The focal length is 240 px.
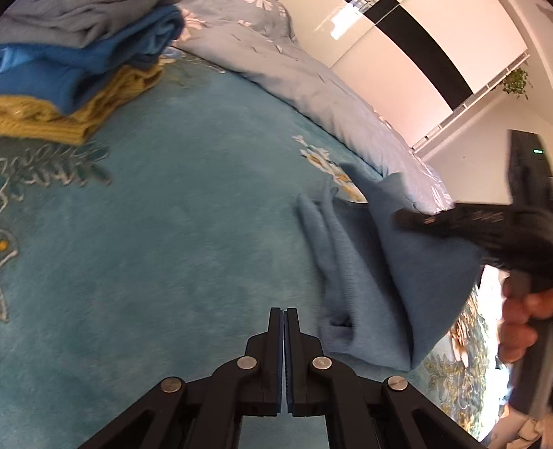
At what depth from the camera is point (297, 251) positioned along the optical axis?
23.3cm

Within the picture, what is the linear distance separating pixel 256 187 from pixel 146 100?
179 millimetres

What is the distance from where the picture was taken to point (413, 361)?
0.191 meters

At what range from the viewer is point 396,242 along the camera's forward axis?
0.692 feet

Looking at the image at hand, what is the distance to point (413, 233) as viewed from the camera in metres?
0.198

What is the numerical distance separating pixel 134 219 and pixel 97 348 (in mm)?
91

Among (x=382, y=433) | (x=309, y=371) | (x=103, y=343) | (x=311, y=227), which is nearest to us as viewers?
(x=382, y=433)

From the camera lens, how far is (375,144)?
562 mm

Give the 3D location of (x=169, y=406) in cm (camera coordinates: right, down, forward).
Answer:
(-3.1, 5.0, 4.9)

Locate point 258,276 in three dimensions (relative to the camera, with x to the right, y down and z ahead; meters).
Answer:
(-0.014, 0.041, 0.187)

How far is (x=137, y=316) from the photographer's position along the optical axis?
11.6 centimetres

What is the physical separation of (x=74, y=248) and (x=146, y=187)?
77 millimetres

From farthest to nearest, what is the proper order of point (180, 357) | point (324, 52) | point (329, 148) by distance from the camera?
point (324, 52)
point (329, 148)
point (180, 357)

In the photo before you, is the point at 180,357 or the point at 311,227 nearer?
the point at 180,357

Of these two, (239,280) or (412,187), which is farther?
(412,187)

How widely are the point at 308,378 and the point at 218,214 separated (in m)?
0.158

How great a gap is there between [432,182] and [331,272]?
30.86 inches

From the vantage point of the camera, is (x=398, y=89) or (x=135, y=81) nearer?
(x=135, y=81)

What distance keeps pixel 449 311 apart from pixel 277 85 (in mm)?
499

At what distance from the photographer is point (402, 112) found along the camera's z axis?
5.292 feet

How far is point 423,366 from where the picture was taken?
239 mm

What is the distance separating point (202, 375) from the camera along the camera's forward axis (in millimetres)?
117

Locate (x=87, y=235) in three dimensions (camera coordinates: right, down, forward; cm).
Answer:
(-12.1, 0.3, 12.2)
